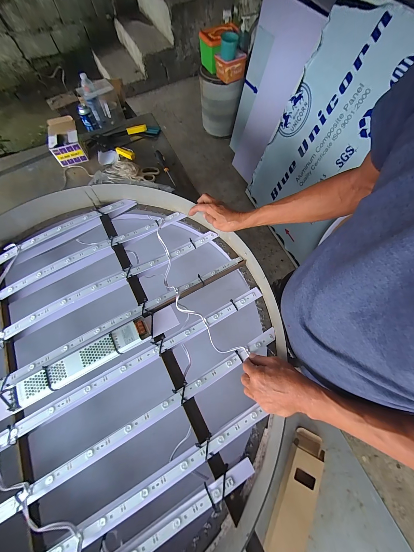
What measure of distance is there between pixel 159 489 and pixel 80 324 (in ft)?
1.716

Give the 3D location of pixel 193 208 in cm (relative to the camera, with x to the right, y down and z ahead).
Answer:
(-3.7, -17.8, 55.7)

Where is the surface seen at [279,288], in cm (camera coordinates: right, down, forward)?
(21.0, 3.6, 61.2)

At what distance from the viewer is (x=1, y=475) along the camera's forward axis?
0.396m

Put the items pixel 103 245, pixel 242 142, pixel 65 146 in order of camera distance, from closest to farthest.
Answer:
pixel 103 245
pixel 65 146
pixel 242 142

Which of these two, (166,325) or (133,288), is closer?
(166,325)

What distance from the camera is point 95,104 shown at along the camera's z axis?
110.3 centimetres

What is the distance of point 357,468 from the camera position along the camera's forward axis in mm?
452

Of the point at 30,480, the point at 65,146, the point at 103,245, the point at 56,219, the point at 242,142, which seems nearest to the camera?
the point at 30,480

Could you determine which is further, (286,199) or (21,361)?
(21,361)

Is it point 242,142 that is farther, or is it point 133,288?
point 242,142

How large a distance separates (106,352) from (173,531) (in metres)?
0.323

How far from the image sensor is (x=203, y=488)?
378 mm

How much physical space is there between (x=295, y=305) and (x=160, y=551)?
0.478 meters

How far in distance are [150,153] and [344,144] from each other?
93.3 centimetres

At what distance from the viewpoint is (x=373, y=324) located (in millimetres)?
249

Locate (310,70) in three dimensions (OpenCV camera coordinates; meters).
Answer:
(0.533, -1.059, 1.087)

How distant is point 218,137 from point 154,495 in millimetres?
2457

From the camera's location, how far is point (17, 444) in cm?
43.1

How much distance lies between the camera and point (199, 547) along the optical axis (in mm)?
363

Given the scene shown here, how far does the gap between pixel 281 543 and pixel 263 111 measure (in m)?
2.191

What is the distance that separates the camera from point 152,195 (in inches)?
24.72

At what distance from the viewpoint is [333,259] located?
29.6 cm
